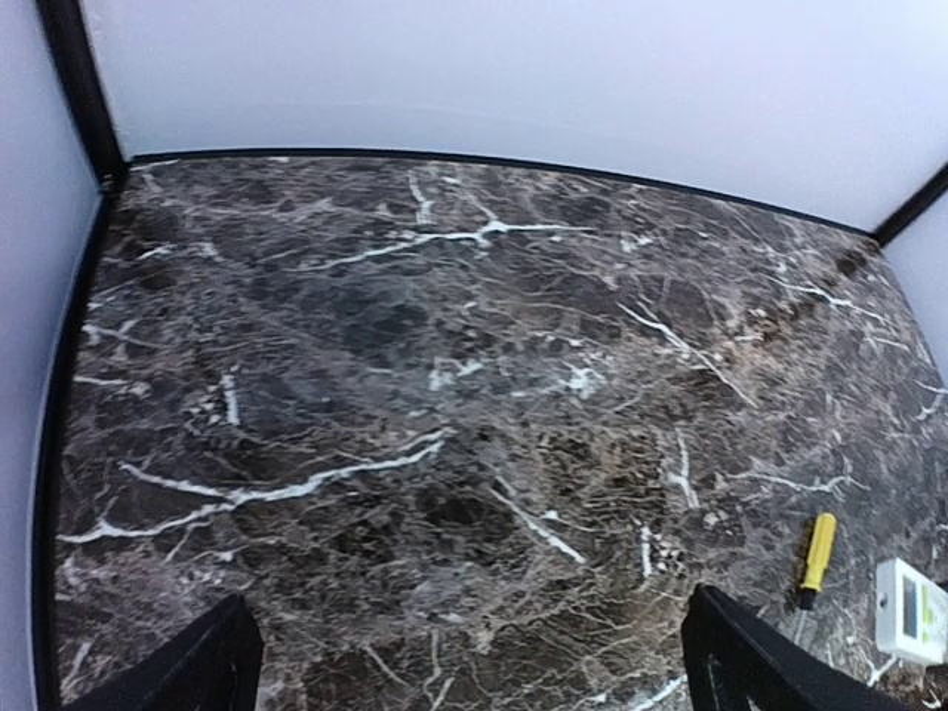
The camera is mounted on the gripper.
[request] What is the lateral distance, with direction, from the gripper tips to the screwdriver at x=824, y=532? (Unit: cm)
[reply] Laterally, the screwdriver at x=824, y=532 lies away from the gripper tips by 33.3 centimetres right.
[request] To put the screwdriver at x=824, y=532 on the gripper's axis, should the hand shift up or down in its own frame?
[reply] To aim directly at the screwdriver at x=824, y=532, the end effector must shift, in its own frame, down.
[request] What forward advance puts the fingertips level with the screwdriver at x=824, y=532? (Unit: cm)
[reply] For the fingertips to be even with the screwdriver at x=824, y=532, the arm must advance 21.1 centimetres.
